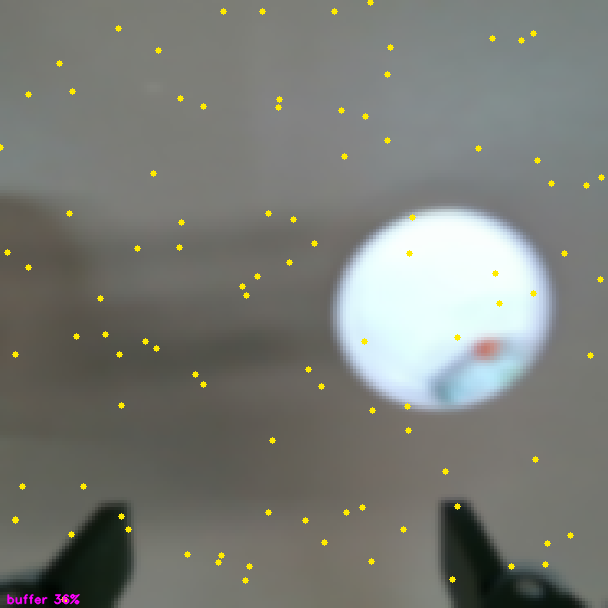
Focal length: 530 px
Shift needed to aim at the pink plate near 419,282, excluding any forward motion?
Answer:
10.3 centimeters to the right, then 5.6 centimeters up
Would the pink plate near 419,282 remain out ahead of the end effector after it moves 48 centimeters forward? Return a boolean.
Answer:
false
